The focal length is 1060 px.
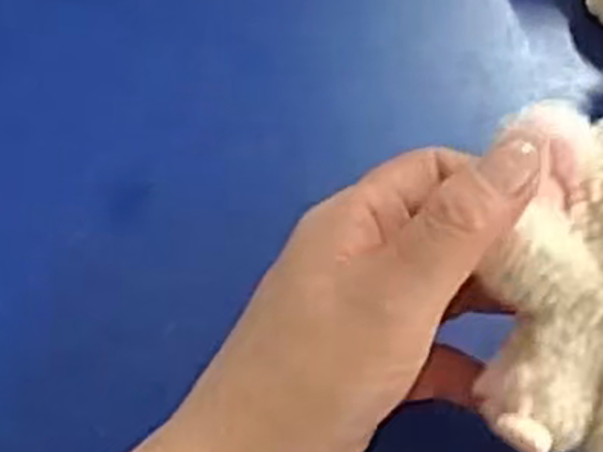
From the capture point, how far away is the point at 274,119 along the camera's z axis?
0.458 m

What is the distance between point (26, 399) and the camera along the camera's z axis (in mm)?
385

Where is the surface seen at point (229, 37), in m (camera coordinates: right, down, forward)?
(-0.033, -0.086, 0.481)

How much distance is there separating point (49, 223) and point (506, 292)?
19.8 cm

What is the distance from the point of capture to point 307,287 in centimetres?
29.5

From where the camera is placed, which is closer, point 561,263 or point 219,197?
point 561,263

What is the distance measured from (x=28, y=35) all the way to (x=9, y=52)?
0.012m

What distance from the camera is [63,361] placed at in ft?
1.293

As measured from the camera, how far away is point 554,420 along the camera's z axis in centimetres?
29.6

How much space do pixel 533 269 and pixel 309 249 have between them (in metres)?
0.065

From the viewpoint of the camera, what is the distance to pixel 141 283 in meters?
0.412

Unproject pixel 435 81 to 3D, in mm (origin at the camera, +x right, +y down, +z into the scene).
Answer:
(60, -65, 469)

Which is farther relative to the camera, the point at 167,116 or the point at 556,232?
the point at 167,116

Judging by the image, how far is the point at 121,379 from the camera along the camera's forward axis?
1.283 feet

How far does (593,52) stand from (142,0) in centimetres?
20.9

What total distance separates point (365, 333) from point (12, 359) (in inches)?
6.37

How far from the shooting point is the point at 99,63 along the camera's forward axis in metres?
0.469

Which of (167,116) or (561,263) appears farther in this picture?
(167,116)

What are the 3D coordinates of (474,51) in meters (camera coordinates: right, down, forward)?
(0.079, -0.080, 0.477)

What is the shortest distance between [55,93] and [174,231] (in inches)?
3.46

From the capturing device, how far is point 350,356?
0.945 ft
